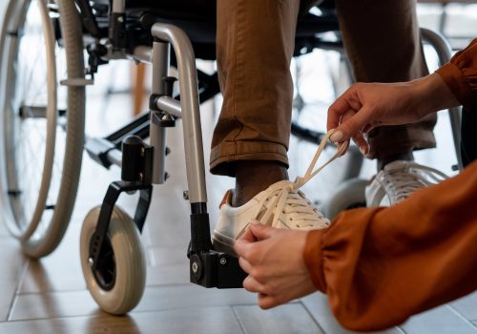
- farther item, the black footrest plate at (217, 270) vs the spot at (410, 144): the spot at (410, 144)
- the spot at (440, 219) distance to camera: 140 centimeters
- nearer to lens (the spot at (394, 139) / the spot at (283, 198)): the spot at (283, 198)
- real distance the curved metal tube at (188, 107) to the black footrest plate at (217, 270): 28 centimeters
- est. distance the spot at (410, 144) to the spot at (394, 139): 3 centimeters
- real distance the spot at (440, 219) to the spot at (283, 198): 49 centimeters
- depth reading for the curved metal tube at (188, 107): 199 centimeters
